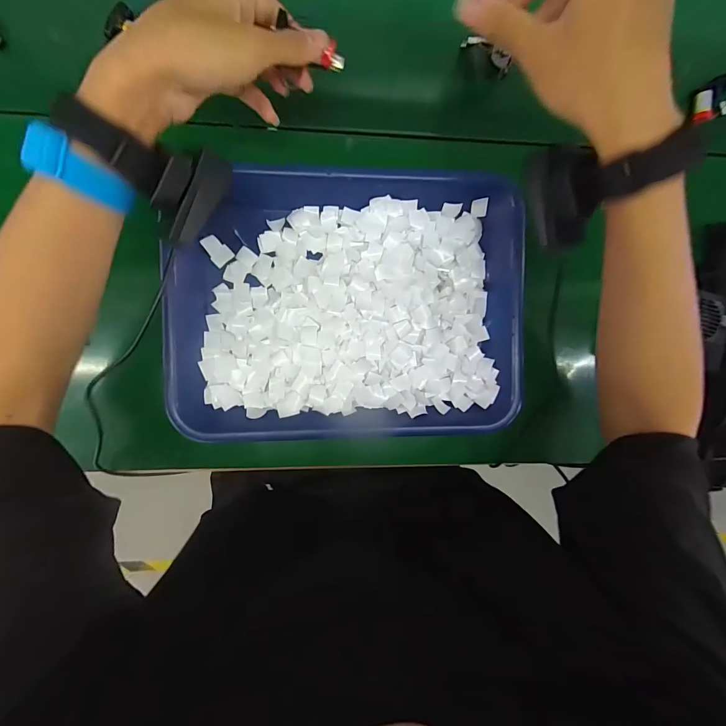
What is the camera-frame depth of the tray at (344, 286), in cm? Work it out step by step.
Opposite edges: (162, 304), (523, 302)
Actual size across the view: about 35.4 cm
Size in pixels = sqrt((523 - 162)^2 + (304 - 302)^2) = 361 px
Focal length: about 350 px
Distance from the camera = focal length * actual size / size in pixels = 350 * 35.4 / 361 = 34.3 cm
